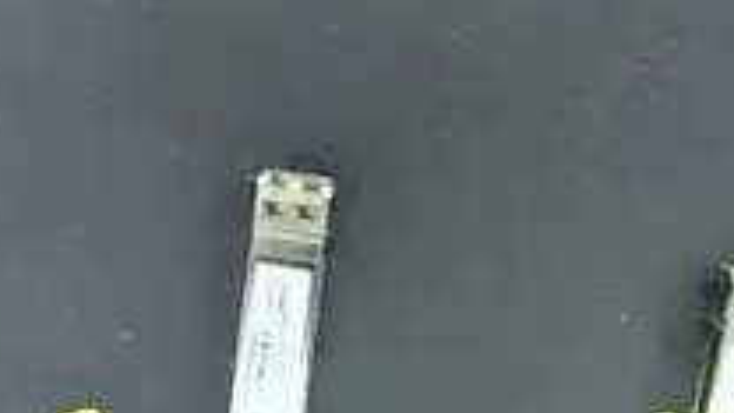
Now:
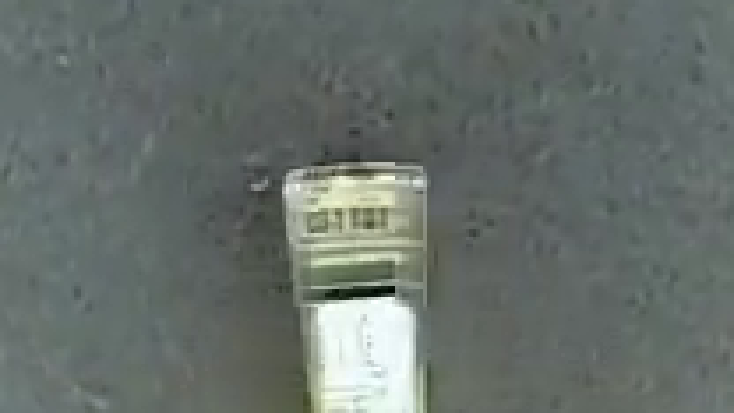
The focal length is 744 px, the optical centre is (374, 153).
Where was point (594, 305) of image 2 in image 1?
[504, 258]
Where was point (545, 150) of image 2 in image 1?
[465, 140]
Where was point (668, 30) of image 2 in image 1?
[566, 49]
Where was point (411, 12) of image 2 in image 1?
[366, 38]
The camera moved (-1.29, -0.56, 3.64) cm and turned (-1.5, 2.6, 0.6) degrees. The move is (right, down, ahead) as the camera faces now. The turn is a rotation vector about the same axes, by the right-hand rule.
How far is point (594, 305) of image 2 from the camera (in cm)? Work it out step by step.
In image 1: (504, 258)
Lens distortion: too large to triangulate
Depth by eye ≈ 10.0 cm
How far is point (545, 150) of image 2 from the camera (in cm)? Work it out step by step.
In image 1: (465, 140)
Lens distortion: small
With the camera's turn undone = (465, 140) rotated by (1.5, -2.6, -0.6) degrees = (431, 120)
Shift in x = 431 - 545 = -114 px
Pixels from centre = 431 - 374 = 57 px
Depth = (focal length * move right - pixels from centre * move ahead) / shift = (744 * (-1.29) - 57 * 3.64) / (-114) = (-959.76 - 207.48) / (-114) = -1167.24 / (-114) = 10.2 cm
